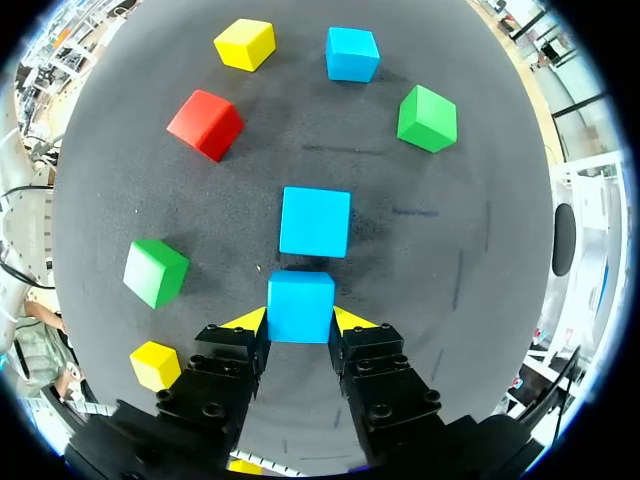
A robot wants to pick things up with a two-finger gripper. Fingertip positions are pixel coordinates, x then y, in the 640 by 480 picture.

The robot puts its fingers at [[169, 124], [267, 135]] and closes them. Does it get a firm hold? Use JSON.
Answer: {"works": true}

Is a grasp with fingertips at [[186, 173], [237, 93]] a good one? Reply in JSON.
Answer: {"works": true}

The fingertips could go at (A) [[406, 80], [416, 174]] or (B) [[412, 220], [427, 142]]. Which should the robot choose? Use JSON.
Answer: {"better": "A", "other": "finger_hits_object"}

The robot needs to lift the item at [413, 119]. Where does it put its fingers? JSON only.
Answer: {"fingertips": [[372, 92], [463, 153]]}

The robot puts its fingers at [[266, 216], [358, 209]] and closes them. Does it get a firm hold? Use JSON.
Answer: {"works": true}

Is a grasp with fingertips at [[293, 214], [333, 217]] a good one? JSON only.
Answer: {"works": false, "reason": "too_narrow"}

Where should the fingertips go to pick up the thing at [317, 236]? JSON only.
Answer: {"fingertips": [[265, 221], [360, 225]]}

